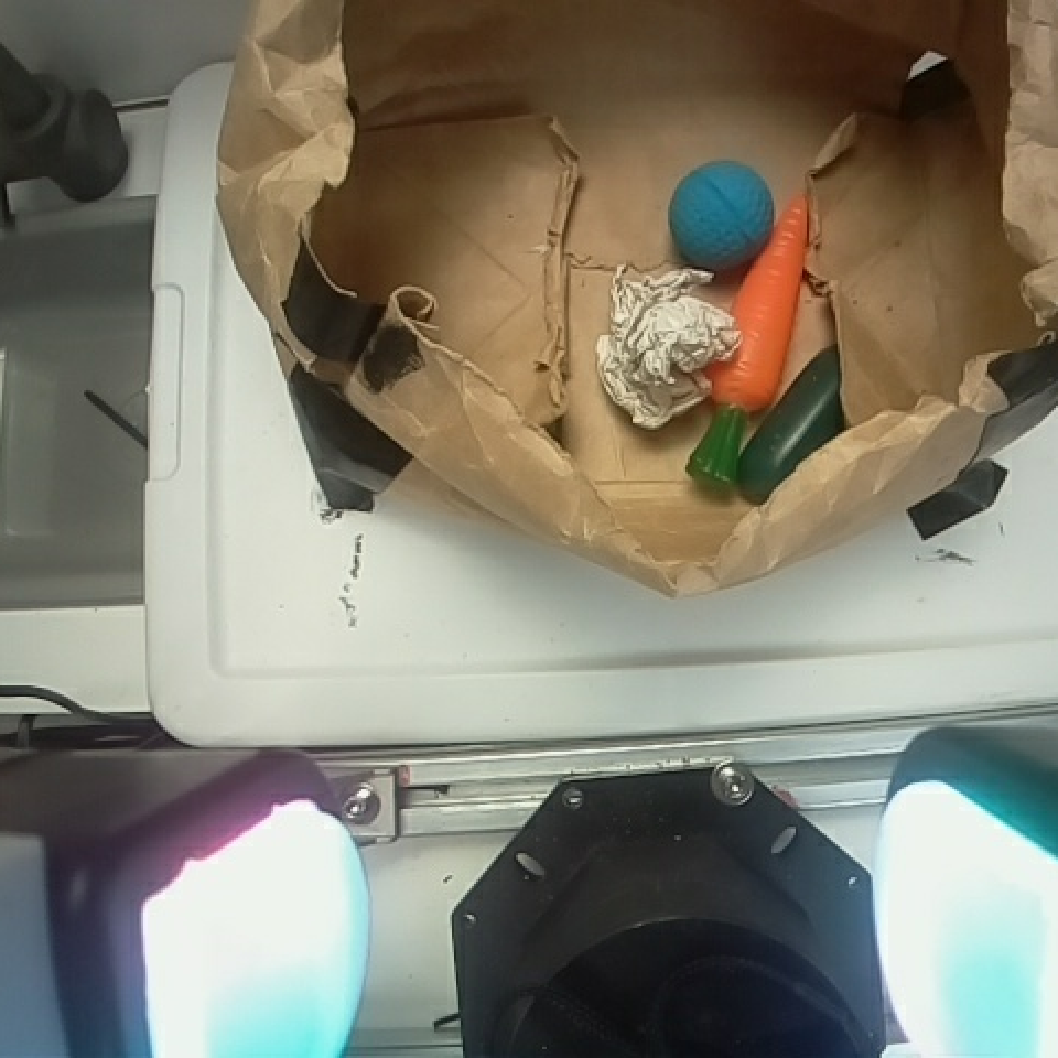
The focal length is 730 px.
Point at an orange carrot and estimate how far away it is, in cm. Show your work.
Position in the image: (743, 380)
Opposite edges: (707, 482), (803, 195)
Span in pixels = √((803 − 707)² + (482 − 195)²) = 303 px
Physical span ≈ 12.2 cm
Distance from the camera = focal length × physical span ÷ span in pixels = 730 × 12.2 ÷ 303 = 29.4 cm
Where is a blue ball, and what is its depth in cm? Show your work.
Position in the image: (724, 208)
Opposite edges: (720, 162), (720, 270)
Span in pixels = 270 − 162 = 108 px
Physical span ≈ 3.9 cm
Distance from the camera = focal length × physical span ÷ span in pixels = 730 × 3.9 ÷ 108 = 26.4 cm
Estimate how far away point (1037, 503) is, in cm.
29.0
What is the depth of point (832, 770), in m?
0.282
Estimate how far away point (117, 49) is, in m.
0.300
